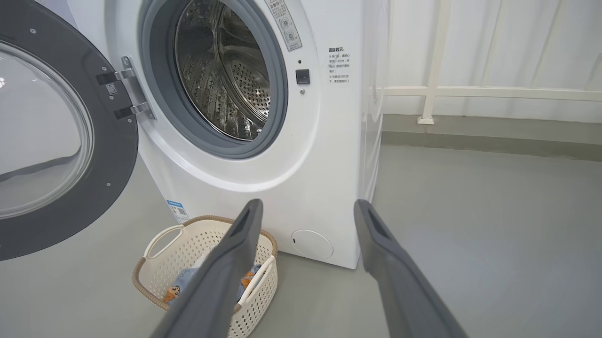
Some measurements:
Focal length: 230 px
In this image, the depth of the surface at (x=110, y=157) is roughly 19 inches.
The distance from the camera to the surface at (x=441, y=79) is 40 inches.
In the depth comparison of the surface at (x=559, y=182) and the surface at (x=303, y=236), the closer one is the surface at (x=303, y=236).
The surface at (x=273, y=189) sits 19 inches from the camera.
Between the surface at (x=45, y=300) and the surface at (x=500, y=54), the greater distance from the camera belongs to the surface at (x=500, y=54).
